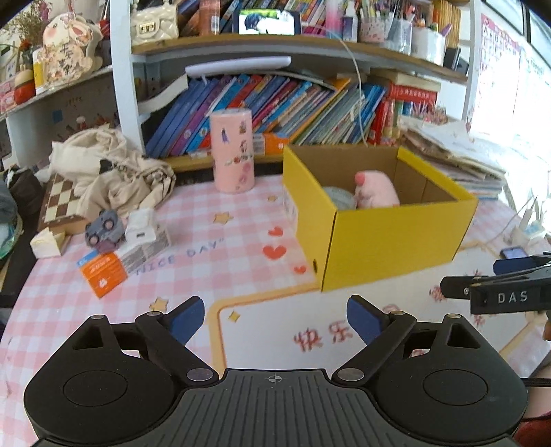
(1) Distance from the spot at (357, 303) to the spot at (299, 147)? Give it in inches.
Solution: Straight line: 13.5in.
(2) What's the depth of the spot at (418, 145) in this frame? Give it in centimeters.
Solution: Close to 53.3cm.
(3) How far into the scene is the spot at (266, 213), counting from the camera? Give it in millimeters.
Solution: Estimated at 464mm.
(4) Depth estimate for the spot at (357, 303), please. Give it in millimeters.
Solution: It's about 129mm away.
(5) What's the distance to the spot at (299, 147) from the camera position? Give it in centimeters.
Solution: About 41.5cm.
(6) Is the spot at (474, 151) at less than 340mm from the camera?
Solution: no
